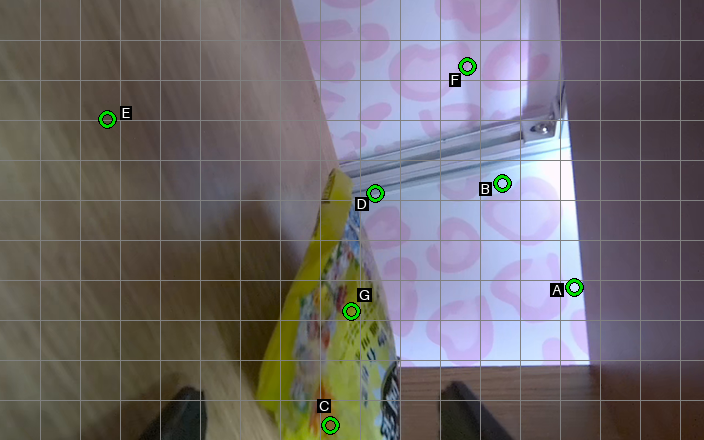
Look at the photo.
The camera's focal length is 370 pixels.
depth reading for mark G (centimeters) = 14.9
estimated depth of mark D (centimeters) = 44.9
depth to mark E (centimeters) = 8.5
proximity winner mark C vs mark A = mark C
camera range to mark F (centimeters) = 35.6
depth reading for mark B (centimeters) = 41.5
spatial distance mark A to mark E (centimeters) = 42.2
